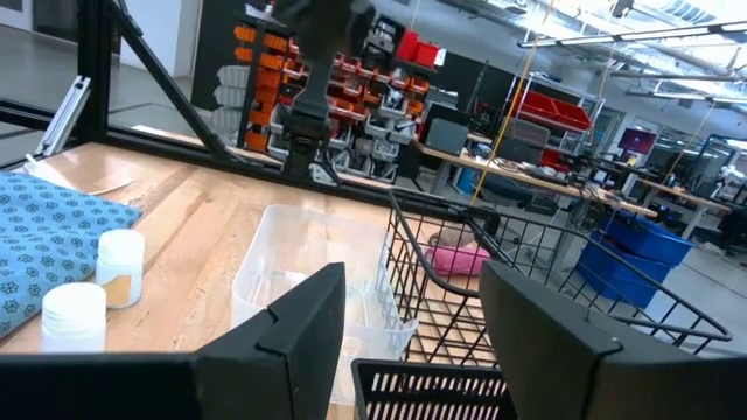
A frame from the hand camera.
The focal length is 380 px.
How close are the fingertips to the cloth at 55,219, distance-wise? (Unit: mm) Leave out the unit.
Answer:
414
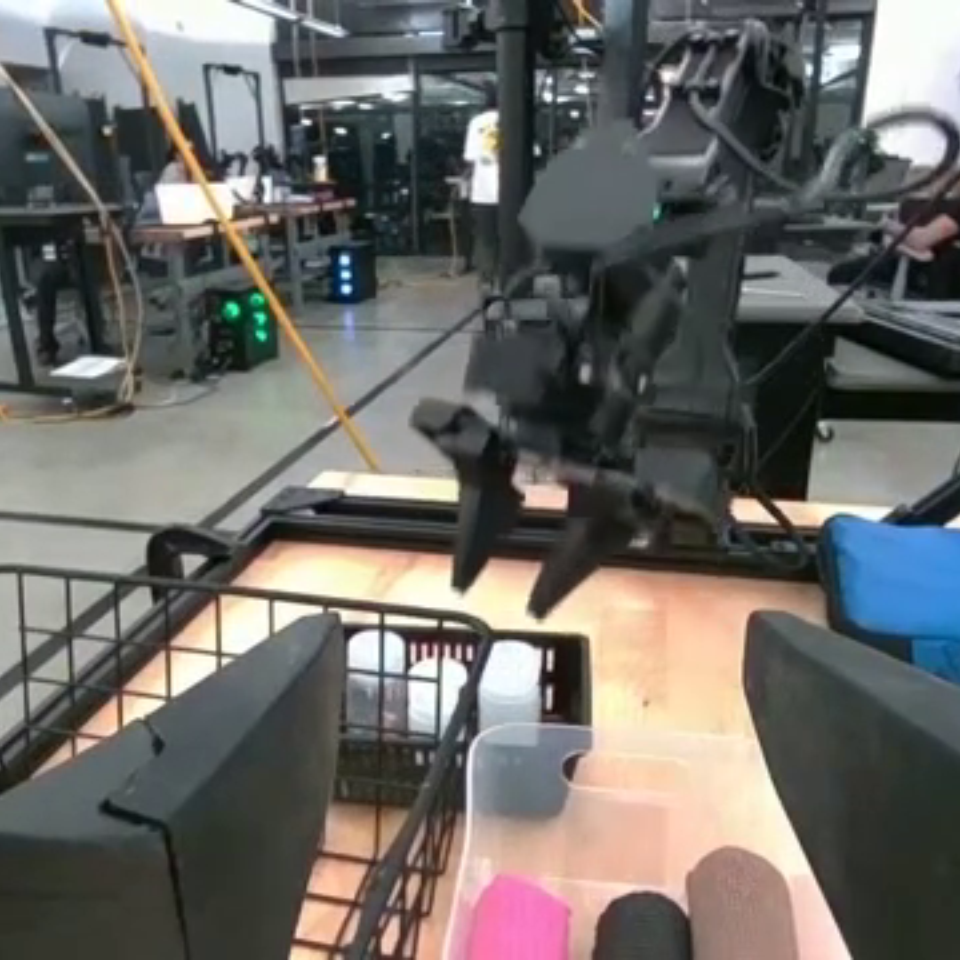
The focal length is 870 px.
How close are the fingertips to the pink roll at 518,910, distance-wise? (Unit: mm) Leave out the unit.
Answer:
261
